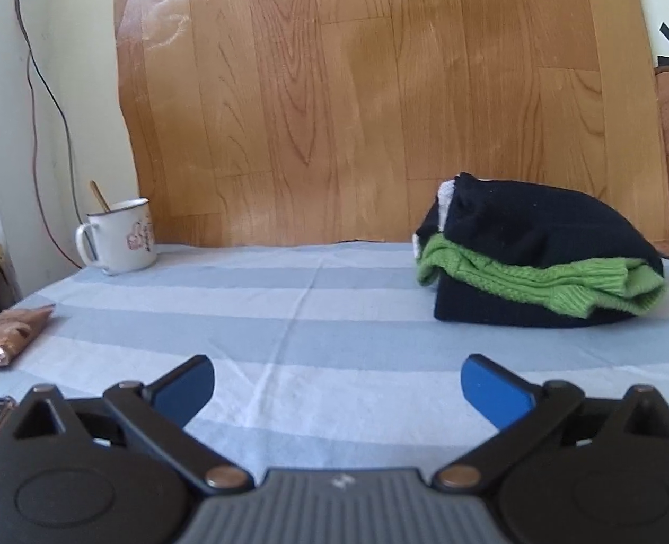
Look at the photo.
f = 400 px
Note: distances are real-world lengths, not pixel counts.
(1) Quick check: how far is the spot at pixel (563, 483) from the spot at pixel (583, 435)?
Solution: 3.8 cm.
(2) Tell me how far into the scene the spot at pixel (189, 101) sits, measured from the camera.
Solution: 47.3 cm.
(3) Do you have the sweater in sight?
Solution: Yes.
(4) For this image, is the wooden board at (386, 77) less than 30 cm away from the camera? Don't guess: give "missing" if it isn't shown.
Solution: No.
